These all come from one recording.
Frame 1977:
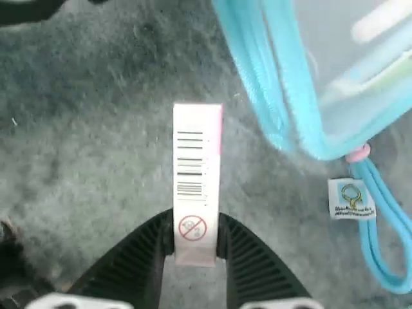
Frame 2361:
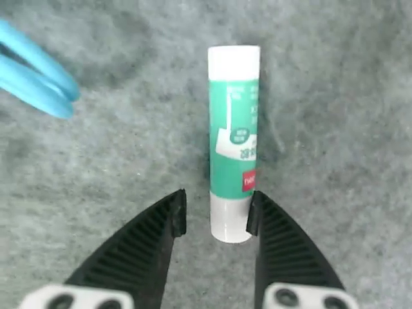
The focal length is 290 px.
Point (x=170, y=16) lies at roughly 0.121 meters from the camera.
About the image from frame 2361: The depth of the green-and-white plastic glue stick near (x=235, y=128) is 0.119 meters.
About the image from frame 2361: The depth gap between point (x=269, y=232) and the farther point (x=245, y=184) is 0.025 meters.
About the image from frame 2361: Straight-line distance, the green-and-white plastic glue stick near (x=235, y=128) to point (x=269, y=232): 0.042 meters.
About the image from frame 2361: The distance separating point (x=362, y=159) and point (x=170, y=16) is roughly 0.111 meters.
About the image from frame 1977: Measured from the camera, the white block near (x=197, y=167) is 0.103 meters away.
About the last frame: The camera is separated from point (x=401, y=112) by 0.137 meters.
